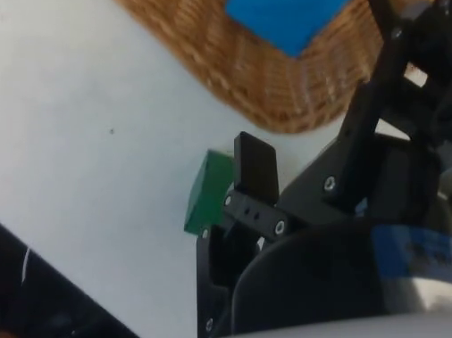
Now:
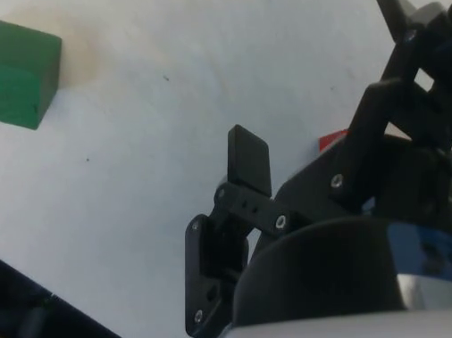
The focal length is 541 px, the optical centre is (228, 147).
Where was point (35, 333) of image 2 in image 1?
out of view
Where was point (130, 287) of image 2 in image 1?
out of view
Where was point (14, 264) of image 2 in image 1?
out of view
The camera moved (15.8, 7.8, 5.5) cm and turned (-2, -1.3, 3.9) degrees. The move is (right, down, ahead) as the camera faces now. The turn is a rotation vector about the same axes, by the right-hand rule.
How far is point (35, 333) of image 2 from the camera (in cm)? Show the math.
Same point in image 1: out of view, so can't triangulate
Estimated depth ~ 164.0 cm
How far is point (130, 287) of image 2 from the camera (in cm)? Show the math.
Same point in image 1: out of view, so can't triangulate
Estimated depth ~ 58.0 cm
